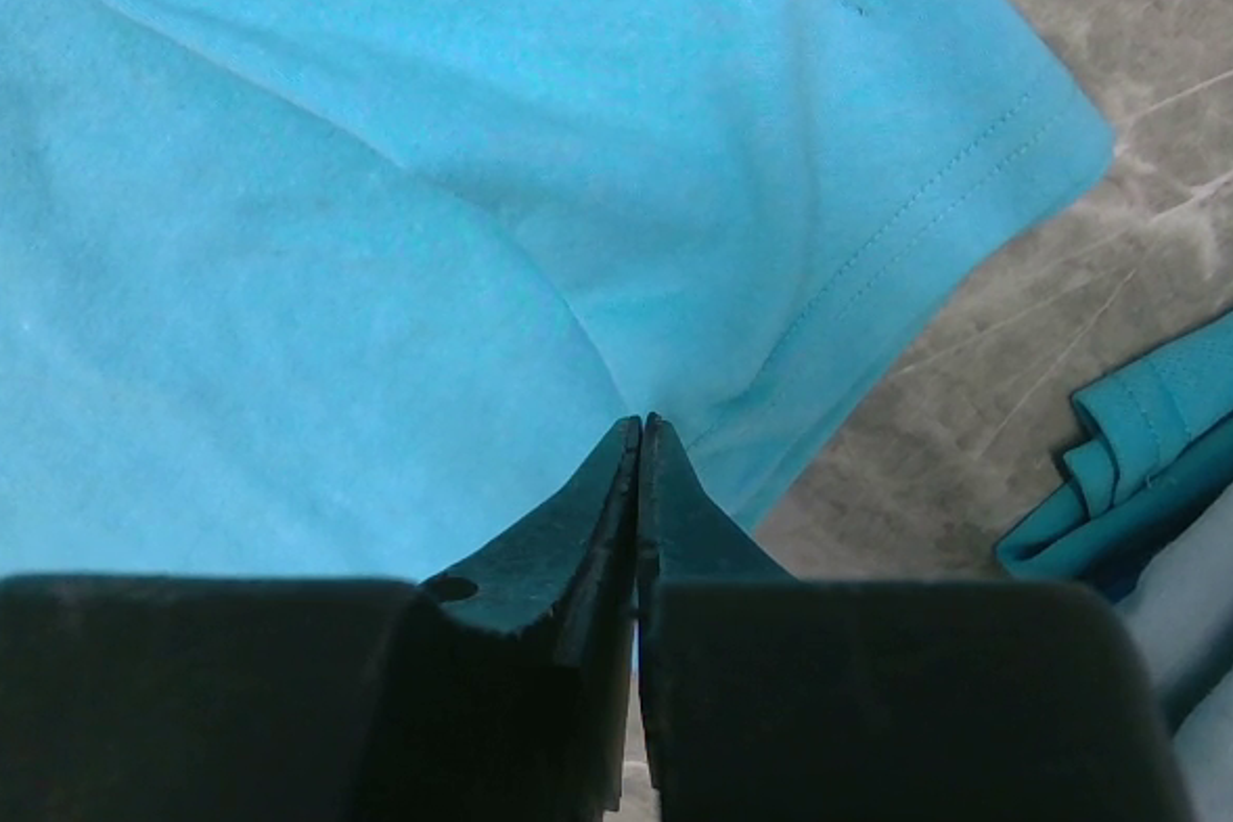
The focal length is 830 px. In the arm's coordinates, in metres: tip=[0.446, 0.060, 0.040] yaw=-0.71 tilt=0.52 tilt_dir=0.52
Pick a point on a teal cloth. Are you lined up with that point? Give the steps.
Teal cloth: at (1192, 413)
Spot straight below the gripper: (629, 393)
Gap right in the picture ≈ 0.123 m
Gap up in the picture ≈ -0.011 m
Picture right, in the arm's axes = (cos(yaw), sin(yaw)) = (cos(-0.71), sin(-0.71)) = (0.758, -0.652)
Picture up, in the arm's axes = (-sin(yaw), cos(yaw)) = (0.652, 0.758)
Move = gap right × picture right + gap up × picture up = 0.123 × (0.758, -0.652) + (-0.011) × (0.652, 0.758) = (0.086, -0.089) m
Goal = tip + move = (0.446, 0.060) + (0.086, -0.089) = (0.532, -0.029) m
Length of the move = √(0.086² + (-0.089)²) = 0.124 m
Lined up (within 0.02 m)? 0.124 ≥ 0.02, so no
